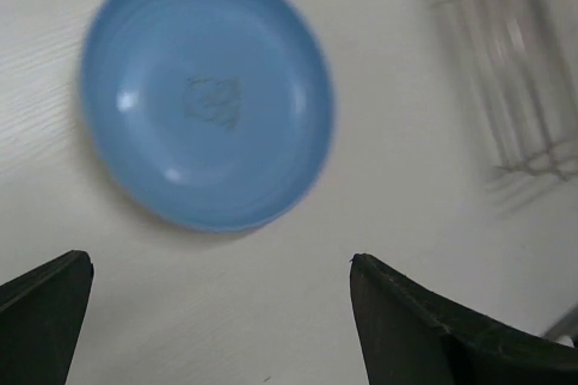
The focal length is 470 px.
To grasp the blue plate @ (x=208, y=93), the jaws have to slide left.
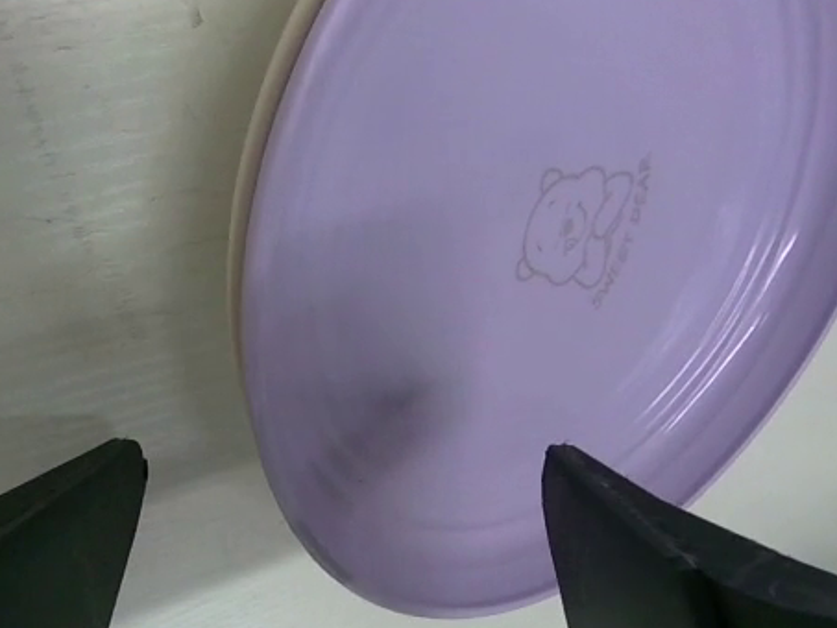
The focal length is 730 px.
To grasp the cream-white plate @ (x=242, y=198), the jaws have to slide left.
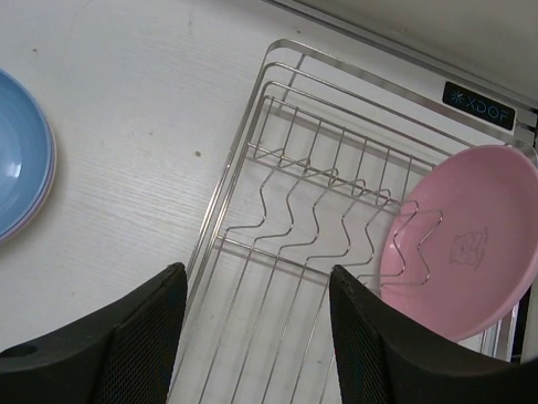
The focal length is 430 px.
To grasp the dish rack @ (x=286, y=320), the jaws have to slide right.
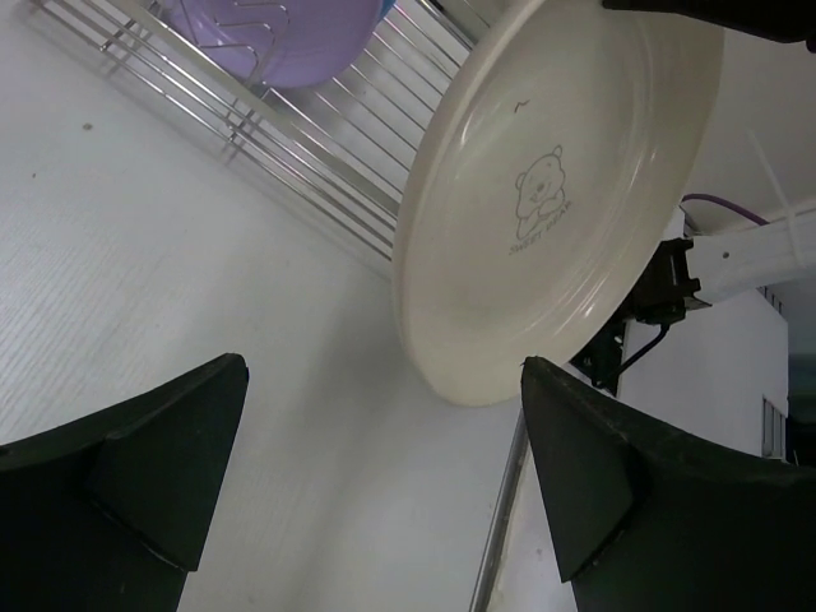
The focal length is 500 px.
To grasp the cream plate @ (x=548, y=191), the jaws have to slide right.
